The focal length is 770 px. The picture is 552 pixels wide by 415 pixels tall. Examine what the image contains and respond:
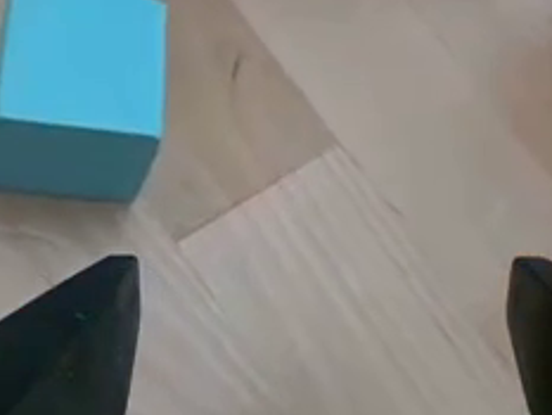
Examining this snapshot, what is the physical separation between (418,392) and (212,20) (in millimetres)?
96

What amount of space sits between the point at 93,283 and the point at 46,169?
2.11 inches

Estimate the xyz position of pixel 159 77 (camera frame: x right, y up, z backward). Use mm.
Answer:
(-21, 24, -137)

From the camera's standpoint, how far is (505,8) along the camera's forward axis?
217 millimetres

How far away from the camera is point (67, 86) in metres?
0.130

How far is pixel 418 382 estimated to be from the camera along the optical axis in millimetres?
163

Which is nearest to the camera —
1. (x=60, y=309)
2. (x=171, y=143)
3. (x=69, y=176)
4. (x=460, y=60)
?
(x=60, y=309)

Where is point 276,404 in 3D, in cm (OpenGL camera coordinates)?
(0.0, -3.8, -15.1)

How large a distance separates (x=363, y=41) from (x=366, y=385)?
8.6 centimetres

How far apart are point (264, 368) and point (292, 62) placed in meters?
0.074

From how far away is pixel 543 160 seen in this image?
0.199 m

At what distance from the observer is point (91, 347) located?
3.35 inches

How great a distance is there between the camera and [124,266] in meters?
0.102

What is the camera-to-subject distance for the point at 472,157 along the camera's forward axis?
191 millimetres

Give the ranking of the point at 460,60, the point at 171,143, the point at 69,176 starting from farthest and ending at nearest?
the point at 460,60, the point at 171,143, the point at 69,176

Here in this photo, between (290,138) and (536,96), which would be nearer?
(290,138)

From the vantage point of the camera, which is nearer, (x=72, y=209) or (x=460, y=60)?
(x=72, y=209)

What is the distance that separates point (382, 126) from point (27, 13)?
3.51 inches

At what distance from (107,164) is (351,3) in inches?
3.53

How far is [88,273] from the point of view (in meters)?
0.099

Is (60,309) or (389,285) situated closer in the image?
(60,309)

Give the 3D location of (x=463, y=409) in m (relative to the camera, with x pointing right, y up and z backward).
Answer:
(0.039, -0.041, -0.164)

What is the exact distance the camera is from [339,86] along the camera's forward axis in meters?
0.186
